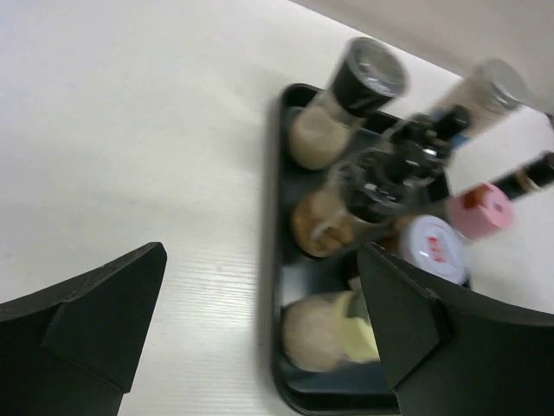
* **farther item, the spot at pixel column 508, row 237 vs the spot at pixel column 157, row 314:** The spot at pixel column 508, row 237.
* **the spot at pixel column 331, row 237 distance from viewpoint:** 302 mm.
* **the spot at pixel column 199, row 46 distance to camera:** 392 mm.
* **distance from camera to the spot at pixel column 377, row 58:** 283 mm.
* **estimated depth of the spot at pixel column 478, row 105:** 336 mm.
